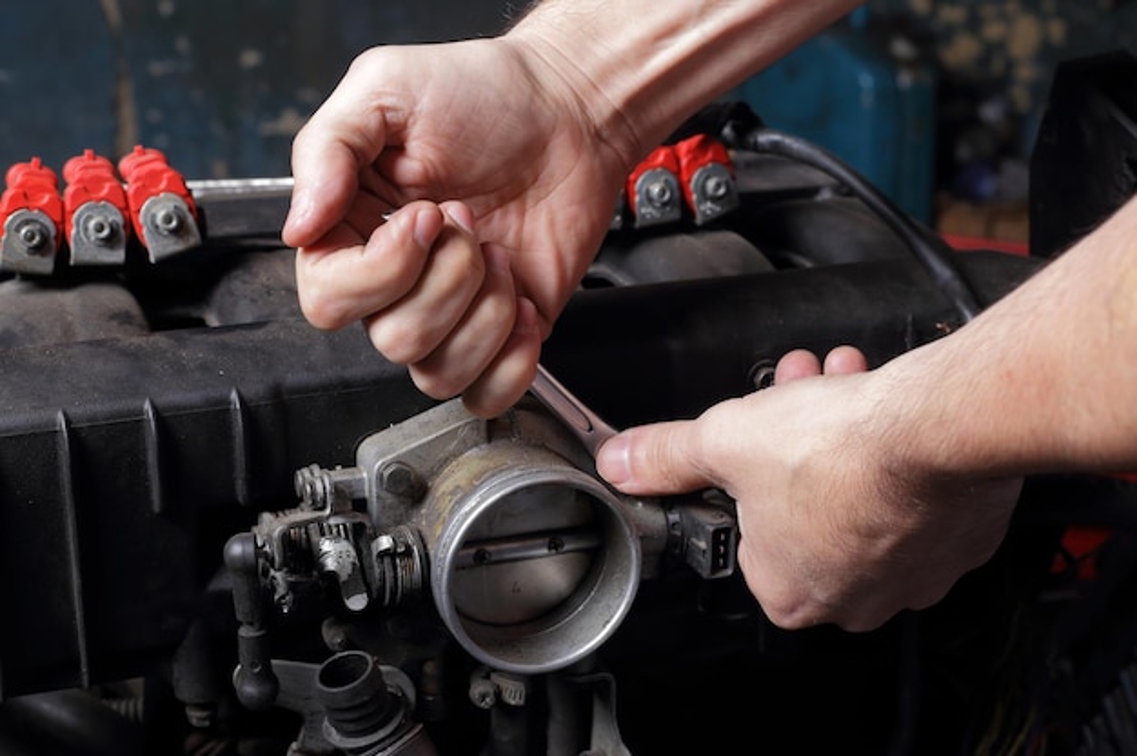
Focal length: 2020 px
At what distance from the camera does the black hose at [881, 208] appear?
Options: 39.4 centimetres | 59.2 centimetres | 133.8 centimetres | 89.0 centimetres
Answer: 89.0 centimetres
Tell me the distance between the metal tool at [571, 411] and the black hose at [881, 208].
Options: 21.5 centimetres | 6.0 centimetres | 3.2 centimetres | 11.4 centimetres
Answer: 21.5 centimetres
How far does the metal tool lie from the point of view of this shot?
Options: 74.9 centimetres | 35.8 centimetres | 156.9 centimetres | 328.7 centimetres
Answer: 74.9 centimetres
